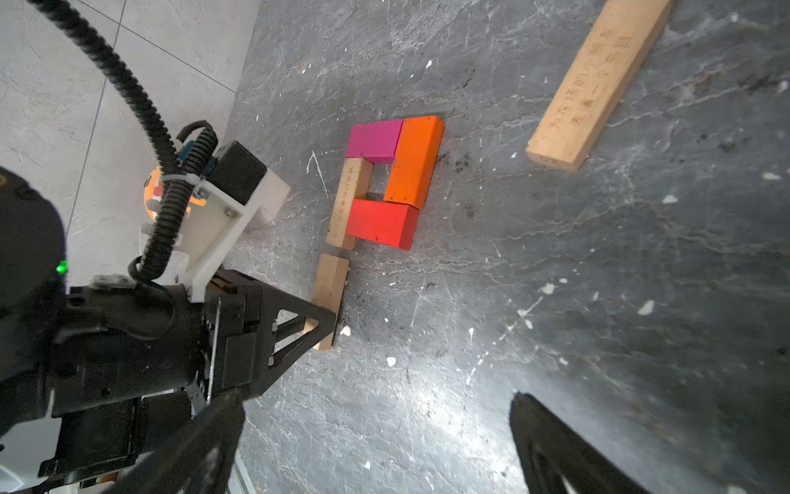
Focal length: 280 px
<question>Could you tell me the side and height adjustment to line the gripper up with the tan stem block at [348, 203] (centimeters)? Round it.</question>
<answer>left: 3; up: 1</answer>
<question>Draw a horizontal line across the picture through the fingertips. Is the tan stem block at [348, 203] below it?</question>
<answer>no</answer>
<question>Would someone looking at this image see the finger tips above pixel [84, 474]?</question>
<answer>yes</answer>
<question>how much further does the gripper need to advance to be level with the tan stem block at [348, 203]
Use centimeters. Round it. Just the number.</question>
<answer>17</answer>
